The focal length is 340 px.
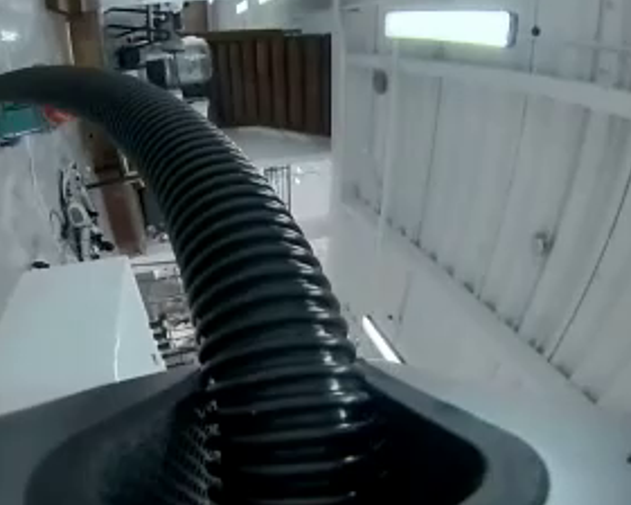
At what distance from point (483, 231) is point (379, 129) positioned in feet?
5.131

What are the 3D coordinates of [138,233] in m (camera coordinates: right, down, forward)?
(-1.926, -0.171, 3.442)

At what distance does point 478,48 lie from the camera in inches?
76.49

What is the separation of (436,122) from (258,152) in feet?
7.148

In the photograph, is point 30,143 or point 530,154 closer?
point 30,143

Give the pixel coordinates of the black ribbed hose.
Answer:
(240,296)

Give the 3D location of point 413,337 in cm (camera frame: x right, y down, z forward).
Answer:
(104.2, 91.0, 362.6)

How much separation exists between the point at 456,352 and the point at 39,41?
4.127 meters

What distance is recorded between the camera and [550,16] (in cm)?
141.8

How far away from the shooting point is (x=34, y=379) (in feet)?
3.189

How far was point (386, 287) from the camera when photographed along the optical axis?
394.9cm

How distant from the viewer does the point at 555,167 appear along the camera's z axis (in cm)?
174.4

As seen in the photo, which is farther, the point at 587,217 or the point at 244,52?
the point at 244,52

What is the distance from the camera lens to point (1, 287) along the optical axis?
1.176m

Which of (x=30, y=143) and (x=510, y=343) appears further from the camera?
(x=510, y=343)

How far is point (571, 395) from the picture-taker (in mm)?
1858

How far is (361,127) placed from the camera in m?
3.581

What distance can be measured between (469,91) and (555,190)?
2.977 feet
